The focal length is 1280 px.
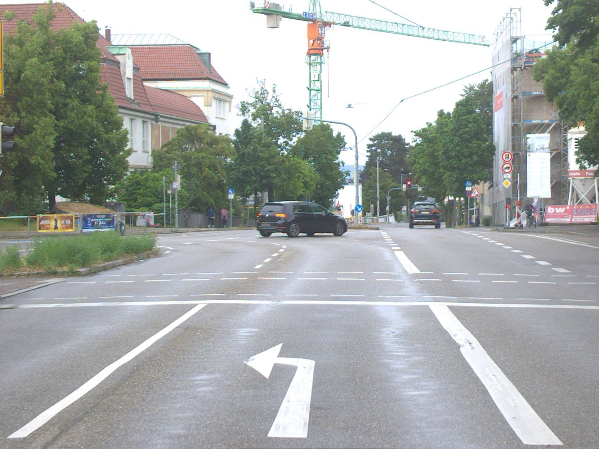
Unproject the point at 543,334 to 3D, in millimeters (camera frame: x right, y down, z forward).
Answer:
(2757, 1234, 14454)

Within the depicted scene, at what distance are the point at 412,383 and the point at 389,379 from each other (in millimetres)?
253

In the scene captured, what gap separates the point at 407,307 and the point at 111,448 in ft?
33.1

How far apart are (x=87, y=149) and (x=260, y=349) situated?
6349 centimetres

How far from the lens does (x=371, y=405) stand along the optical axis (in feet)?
31.0

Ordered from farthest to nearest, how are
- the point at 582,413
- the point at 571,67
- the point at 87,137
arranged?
the point at 87,137 → the point at 571,67 → the point at 582,413

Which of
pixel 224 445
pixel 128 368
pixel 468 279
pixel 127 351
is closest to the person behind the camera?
pixel 224 445

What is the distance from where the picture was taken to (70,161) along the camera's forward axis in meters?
75.0

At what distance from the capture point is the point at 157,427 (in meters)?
8.65

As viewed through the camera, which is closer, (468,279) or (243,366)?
(243,366)

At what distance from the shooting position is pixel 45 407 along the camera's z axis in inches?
367

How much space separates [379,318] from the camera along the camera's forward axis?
16106mm

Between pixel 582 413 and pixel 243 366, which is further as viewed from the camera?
pixel 243 366

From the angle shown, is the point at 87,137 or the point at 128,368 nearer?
the point at 128,368

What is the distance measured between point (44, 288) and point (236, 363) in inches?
423

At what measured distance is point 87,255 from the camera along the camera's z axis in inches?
1052

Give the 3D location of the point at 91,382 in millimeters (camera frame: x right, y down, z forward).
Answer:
(-1685, 1275, 10443)

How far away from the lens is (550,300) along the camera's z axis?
19.2 meters

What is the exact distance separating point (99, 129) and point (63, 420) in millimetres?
67224

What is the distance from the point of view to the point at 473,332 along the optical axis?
560 inches

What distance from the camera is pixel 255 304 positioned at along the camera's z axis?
17992mm

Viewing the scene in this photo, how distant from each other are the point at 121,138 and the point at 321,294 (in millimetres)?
58904

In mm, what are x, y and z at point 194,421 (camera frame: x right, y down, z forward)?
(-715, 1334, 8743)
